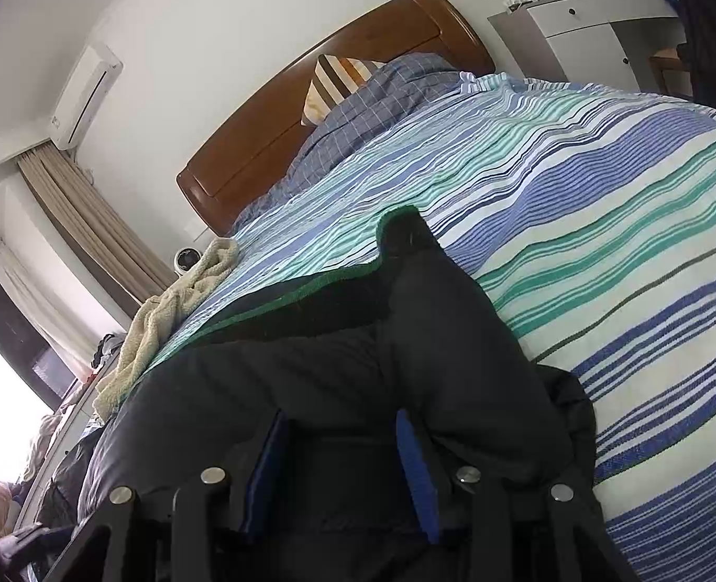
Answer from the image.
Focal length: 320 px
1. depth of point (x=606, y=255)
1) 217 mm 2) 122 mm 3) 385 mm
2
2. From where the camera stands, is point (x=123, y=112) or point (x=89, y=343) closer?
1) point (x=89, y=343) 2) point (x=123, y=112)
2
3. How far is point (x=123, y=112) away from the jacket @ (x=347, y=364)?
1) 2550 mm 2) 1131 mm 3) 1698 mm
1
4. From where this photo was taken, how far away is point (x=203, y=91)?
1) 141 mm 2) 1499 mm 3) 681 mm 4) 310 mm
2
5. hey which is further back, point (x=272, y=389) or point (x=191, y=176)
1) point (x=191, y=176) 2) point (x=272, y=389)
1
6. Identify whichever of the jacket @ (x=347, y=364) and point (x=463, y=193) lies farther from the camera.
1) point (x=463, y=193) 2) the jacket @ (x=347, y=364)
1
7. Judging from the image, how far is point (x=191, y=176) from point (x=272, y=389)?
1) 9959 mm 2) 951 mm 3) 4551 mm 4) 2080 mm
4
